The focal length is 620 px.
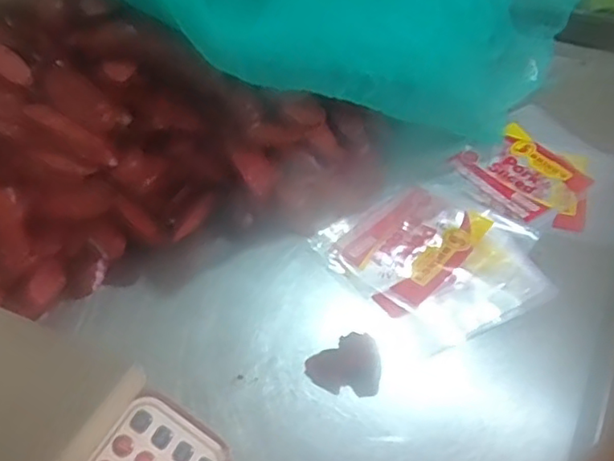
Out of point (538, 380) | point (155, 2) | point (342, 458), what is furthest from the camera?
point (155, 2)

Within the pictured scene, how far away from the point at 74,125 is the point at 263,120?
7.36 inches

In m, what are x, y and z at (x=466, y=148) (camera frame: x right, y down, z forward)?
(0.203, -0.104, 0.783)

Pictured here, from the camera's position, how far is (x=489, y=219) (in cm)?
65.1

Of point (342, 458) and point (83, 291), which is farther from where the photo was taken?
point (83, 291)

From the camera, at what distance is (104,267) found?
63.3cm

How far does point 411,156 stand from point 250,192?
0.742 feet

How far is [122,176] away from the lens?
61.8 cm

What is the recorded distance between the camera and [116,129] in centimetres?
61.8

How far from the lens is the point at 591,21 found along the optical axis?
3.717 feet

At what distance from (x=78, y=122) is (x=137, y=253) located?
0.465ft

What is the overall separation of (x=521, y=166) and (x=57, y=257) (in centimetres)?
53.8

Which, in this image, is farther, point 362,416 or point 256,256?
point 256,256

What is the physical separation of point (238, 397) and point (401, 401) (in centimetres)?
13.9

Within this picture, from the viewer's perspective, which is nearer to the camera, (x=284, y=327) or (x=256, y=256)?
(x=284, y=327)

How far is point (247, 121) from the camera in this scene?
657 mm

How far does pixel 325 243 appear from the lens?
64.7cm

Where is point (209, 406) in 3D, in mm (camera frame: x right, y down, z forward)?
(-82, 149, 522)

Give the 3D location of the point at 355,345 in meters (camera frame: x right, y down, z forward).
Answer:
(0.044, 0.103, 0.553)

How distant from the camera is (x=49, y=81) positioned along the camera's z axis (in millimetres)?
624

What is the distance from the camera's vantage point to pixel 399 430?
1.640ft

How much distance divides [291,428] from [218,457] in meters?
0.087

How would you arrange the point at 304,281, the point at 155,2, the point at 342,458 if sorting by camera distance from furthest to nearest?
1. the point at 155,2
2. the point at 304,281
3. the point at 342,458
